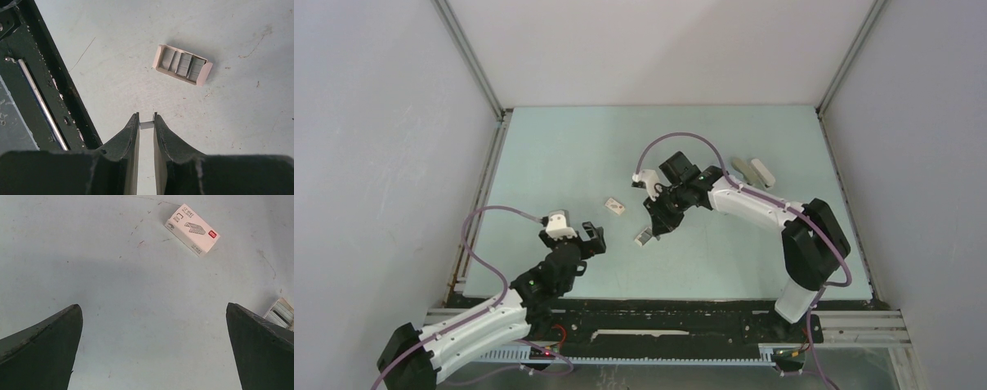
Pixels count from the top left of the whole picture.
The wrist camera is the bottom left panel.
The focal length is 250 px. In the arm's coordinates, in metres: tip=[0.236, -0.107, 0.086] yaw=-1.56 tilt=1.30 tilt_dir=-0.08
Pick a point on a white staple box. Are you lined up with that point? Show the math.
White staple box: at (193, 229)
Spot straight below the gripper: (126, 335)
Gap right in the picture ~ 0.062 m
Gap up in the picture ~ 0.111 m
Picture right, in the arm's axes = (cos(yaw), sin(yaw)) = (cos(-1.56), sin(-1.56)) = (0.011, -1.000)
Picture up, in the arm's axes = (-sin(yaw), cos(yaw)) = (1.000, 0.011)
Move = gap right * picture right + gap up * picture up = 0.062 * (0.011, -1.000) + 0.111 * (1.000, 0.011) = (0.112, -0.061) m
New position = tip + move = (0.236, -0.107) + (0.112, -0.061) = (0.348, -0.168) m
Length of the move = sqrt(0.112**2 + (-0.061)**2) = 0.128 m
Lined up (within 0.02 m)? 0.128 >= 0.02, so no
